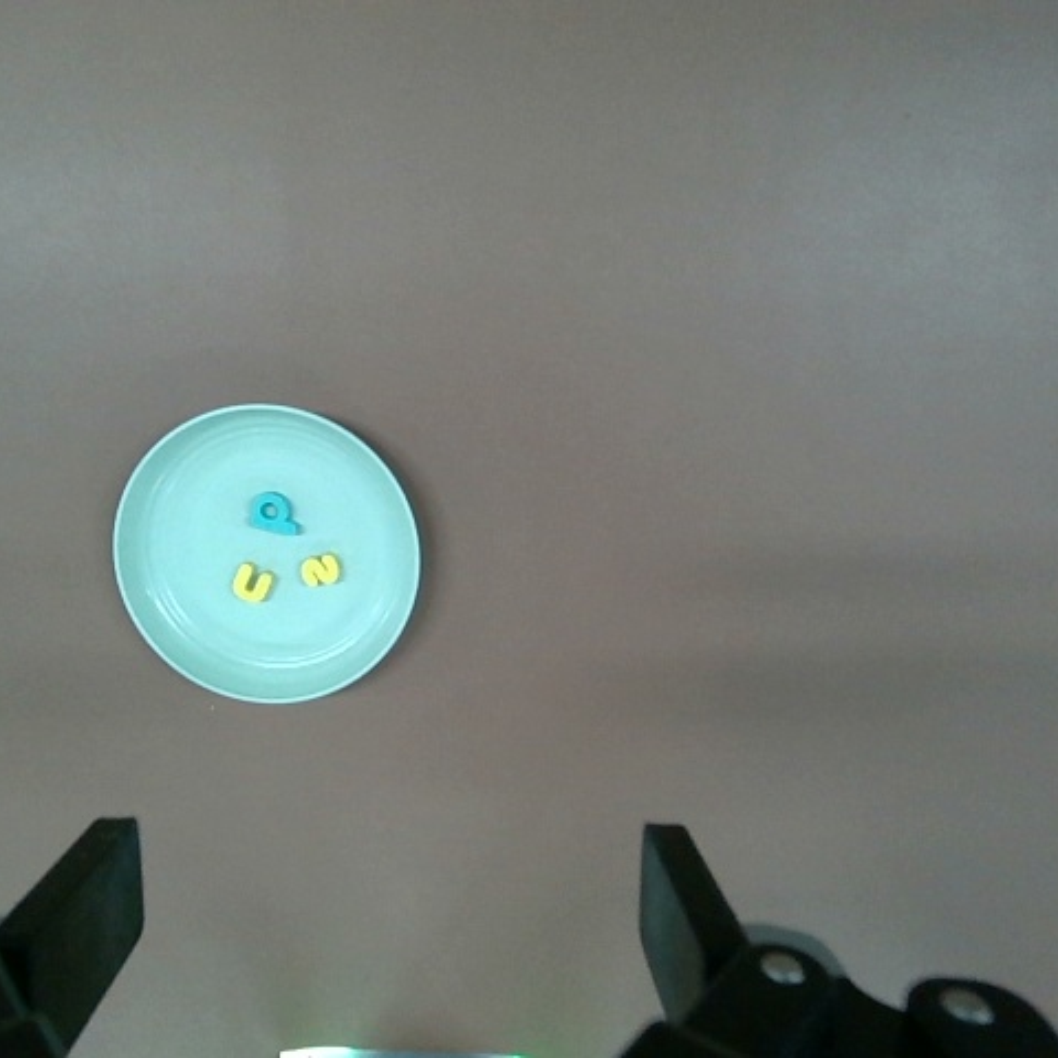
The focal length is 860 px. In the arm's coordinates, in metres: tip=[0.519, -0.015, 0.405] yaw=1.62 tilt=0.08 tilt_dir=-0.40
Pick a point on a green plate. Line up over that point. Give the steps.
Green plate: at (175, 618)
Spot straight below the gripper: (453, 508)
Offset right in the picture ≈ -0.188 m
Offset up in the picture ≈ -0.072 m
Picture right, in the arm's axes = (cos(yaw), sin(yaw)) = (cos(1.62), sin(1.62)) = (-0.049, 0.999)
Picture up, in the arm's axes = (-sin(yaw), cos(yaw)) = (-0.999, -0.049)
Move = offset right · picture right + offset up · picture up = -0.188 · (-0.049, 0.999) + (-0.072) · (-0.999, -0.049) = (0.081, -0.184) m
New position = tip + move = (0.519, -0.015) + (0.081, -0.184) = (0.600, -0.199) m
Length of the move = √(0.081² + (-0.184)²) = 0.201 m
Already lined up (within 0.02 m)? 0.201 ≥ 0.02, so no
